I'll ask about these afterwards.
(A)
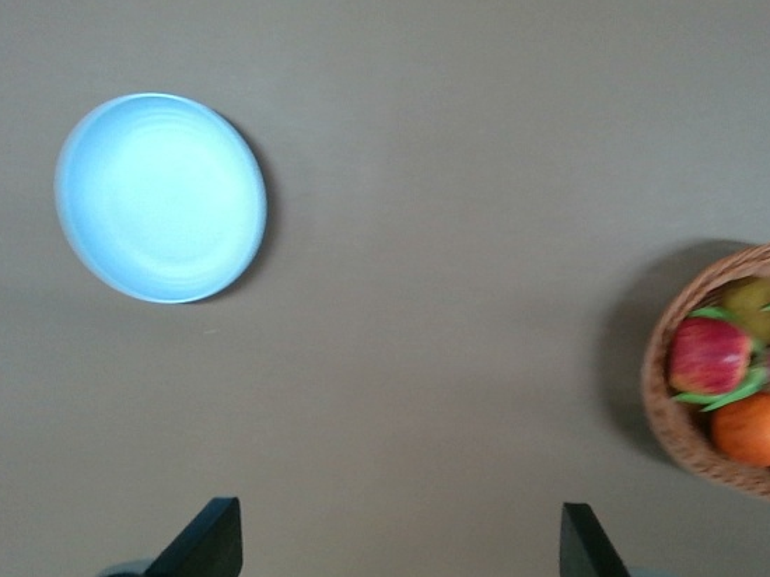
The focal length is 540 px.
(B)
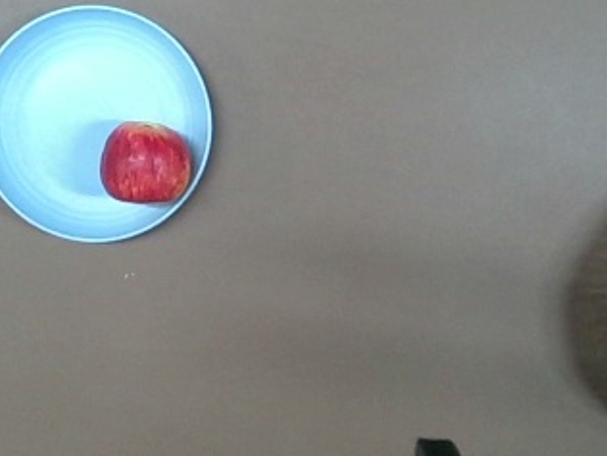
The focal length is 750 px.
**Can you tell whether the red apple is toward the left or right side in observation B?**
Left

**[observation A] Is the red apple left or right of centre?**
Right

